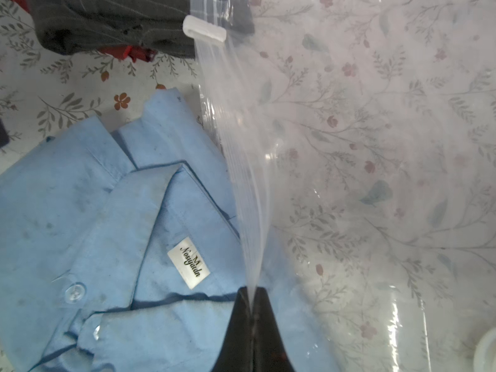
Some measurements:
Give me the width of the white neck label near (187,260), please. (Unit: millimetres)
19
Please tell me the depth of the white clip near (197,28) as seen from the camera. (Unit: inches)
6.8
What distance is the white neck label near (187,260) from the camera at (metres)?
0.156
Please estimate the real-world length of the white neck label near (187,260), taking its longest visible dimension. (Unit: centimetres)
3.1
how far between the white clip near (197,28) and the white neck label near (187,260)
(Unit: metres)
0.174
